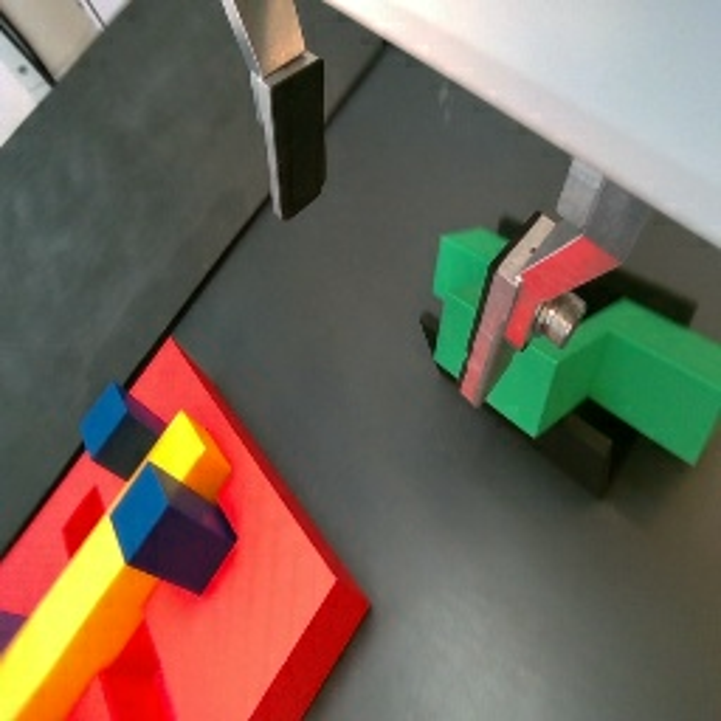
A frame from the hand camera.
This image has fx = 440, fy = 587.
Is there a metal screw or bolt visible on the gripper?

Yes, there is

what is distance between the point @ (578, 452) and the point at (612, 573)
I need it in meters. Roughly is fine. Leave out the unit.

0.05

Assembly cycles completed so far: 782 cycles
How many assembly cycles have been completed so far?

So far, 782 cycles have been completed.

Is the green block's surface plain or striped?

Plain

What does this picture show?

A robot gripper is positioned over a dark surface with a green angular block near one finger and a red base holding yellow and blue pieces.

